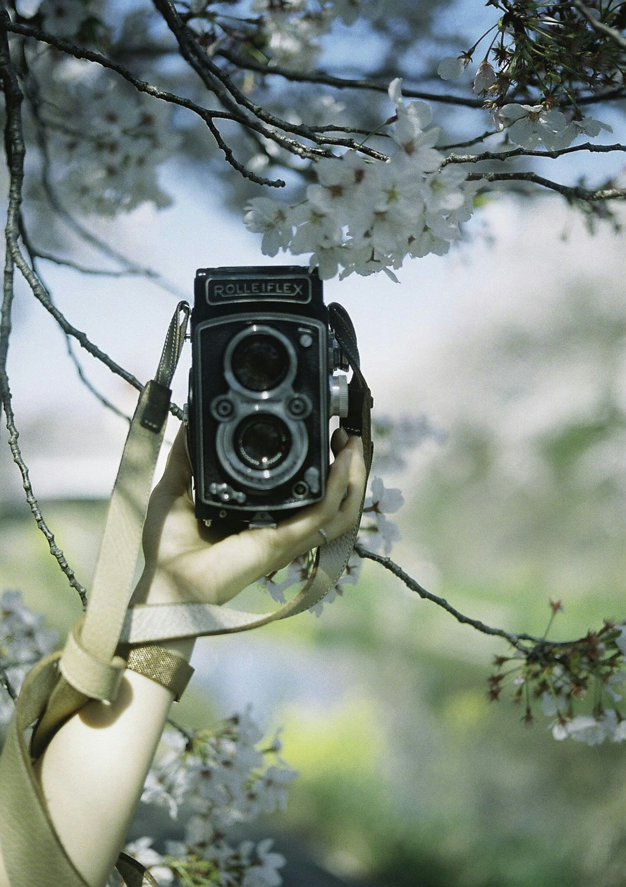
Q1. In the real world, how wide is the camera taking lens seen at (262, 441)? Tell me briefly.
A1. Around 31 millimetres, I'd say.

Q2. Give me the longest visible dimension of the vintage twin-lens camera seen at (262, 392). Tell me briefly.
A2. Probably 143 millimetres.

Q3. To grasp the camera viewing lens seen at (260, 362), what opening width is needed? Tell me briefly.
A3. 33 millimetres

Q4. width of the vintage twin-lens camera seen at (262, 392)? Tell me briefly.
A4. 88 millimetres

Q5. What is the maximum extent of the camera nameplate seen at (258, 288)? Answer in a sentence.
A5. I make the camera nameplate seen at (258, 288) about 59 millimetres.

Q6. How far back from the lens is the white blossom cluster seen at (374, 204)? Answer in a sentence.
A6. It's about 613 millimetres away.

